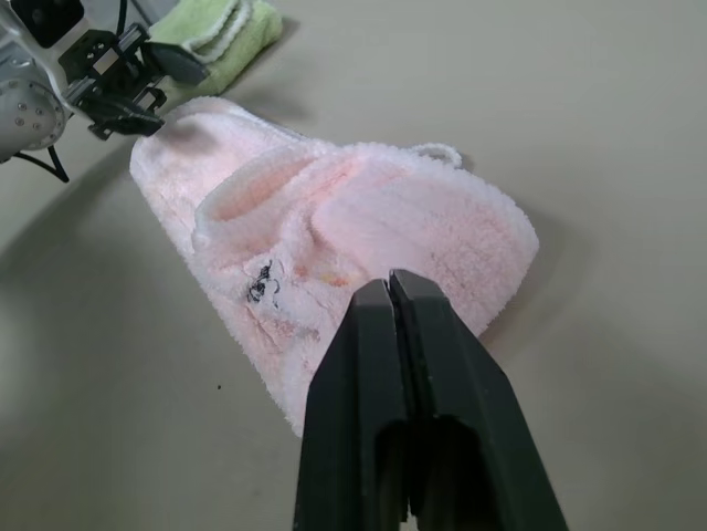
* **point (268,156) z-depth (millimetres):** 225
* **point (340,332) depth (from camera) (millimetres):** 75
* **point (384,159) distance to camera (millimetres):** 190
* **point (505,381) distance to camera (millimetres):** 65
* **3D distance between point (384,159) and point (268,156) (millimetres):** 67
